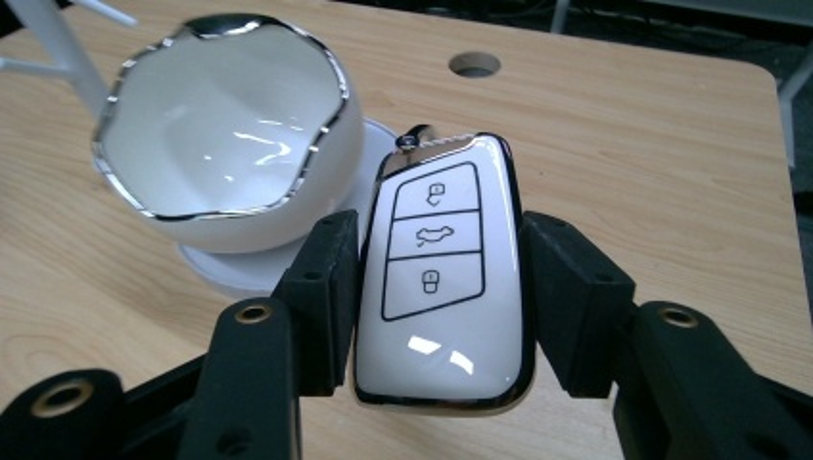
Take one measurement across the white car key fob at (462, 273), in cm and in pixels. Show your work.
Actual span ≈ 3.7 cm
Opposite edges: (365, 273), (518, 273)
Apparent span = 518 - 365 = 153 px
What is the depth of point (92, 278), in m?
0.26
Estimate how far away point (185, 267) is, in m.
0.26
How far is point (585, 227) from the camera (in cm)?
26.5
